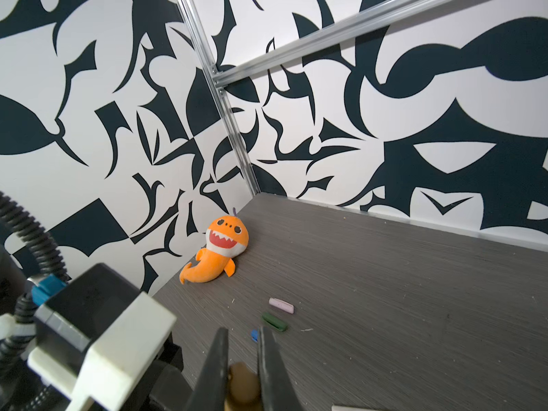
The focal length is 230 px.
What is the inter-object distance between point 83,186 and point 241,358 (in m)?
0.538

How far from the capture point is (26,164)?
43.9 cm

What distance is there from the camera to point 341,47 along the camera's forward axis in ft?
1.641

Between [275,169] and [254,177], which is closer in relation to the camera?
[275,169]

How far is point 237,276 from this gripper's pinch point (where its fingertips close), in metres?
0.538

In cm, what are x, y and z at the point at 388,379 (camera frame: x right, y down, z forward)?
(16.8, 24.3, 36.7)

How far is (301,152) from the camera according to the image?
718 mm

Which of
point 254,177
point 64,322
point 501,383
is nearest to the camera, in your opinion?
point 64,322

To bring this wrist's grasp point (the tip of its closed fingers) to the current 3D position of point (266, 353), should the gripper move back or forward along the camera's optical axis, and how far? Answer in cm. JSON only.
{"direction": "back", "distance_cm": 1.7}

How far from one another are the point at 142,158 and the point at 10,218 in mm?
609

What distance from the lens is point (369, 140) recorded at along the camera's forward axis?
1.900ft

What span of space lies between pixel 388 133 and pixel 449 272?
28.4cm

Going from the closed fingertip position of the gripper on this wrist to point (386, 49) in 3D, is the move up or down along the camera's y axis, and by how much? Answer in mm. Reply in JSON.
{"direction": "up", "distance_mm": 323}

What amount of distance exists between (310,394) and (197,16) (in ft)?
2.930

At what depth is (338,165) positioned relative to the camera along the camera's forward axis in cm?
66.6

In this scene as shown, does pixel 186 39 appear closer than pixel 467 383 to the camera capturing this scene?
No

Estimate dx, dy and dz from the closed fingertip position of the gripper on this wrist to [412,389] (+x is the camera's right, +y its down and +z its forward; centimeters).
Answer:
(20.7, 19.3, 26.1)

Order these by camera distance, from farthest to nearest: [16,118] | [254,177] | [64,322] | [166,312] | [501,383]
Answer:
[254,177] > [16,118] > [501,383] > [166,312] > [64,322]

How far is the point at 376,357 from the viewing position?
39.2 cm

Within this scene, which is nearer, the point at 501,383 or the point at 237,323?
the point at 501,383

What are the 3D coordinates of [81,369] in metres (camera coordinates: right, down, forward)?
(-0.076, 0.060, 0.080)

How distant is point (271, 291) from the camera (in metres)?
0.541

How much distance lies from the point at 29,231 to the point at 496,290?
597mm

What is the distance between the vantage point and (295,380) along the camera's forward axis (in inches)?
15.41

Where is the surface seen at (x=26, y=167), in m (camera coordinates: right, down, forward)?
(-0.549, -0.080, 0.441)

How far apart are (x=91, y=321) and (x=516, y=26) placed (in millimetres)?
562

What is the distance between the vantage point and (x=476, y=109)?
44.3 cm
